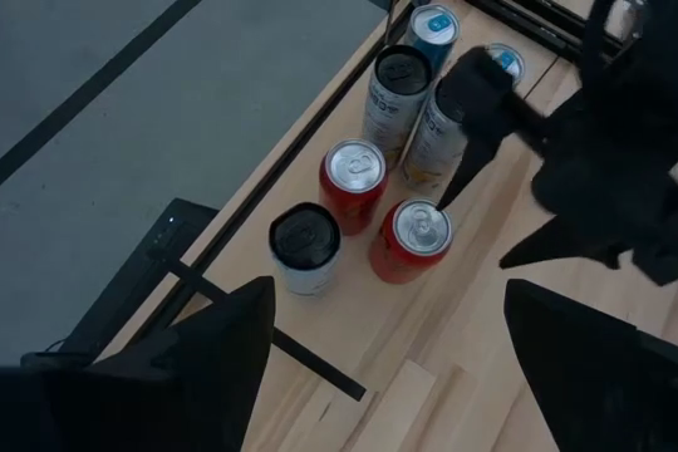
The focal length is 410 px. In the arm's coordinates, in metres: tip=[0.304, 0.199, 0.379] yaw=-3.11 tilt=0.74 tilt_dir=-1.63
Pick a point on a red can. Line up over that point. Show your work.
Red can: at (354, 167)
Where the gripper would land: (348, 371)
Gap right in the picture ≈ -0.002 m
Gap up in the picture ≈ 0.168 m
Picture right, in the arm's axes = (cos(yaw), sin(yaw)) = (cos(-3.11), sin(-3.11)) = (-1.000, -0.032)
Picture up, in the arm's axes = (-sin(yaw), cos(yaw)) = (0.032, -1.000)
Move = gap right * picture right + gap up * picture up = -0.002 * (-1.000, -0.032) + 0.168 * (0.032, -1.000) = (0.007, -0.168) m
Target = tip + move = (0.304, 0.199) + (0.007, -0.168) = (0.311, 0.031) m
Distance to move = sqrt(0.007^2 + (-0.168)^2) = 0.168 m
Already lined up (within 0.02 m)? 0.168 >= 0.02, so no
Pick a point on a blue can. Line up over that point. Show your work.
Blue can: at (432, 33)
Where the gripper would land: (348, 371)
Gap right in the picture ≈ 0.075 m
Gap up in the picture ≈ 0.318 m
Picture right, in the arm's axes = (cos(yaw), sin(yaw)) = (cos(-3.11), sin(-3.11)) = (-1.000, -0.032)
Picture up, in the arm's axes = (-sin(yaw), cos(yaw)) = (0.032, -1.000)
Move = gap right * picture right + gap up * picture up = 0.075 * (-1.000, -0.032) + 0.318 * (0.032, -1.000) = (-0.065, -0.320) m
Target = tip + move = (0.304, 0.199) + (-0.065, -0.320) = (0.239, -0.121) m
Distance to move = sqrt((-0.065)^2 + (-0.320)^2) = 0.327 m
Already lined up (within 0.02 m)? 0.327 >= 0.02, so no
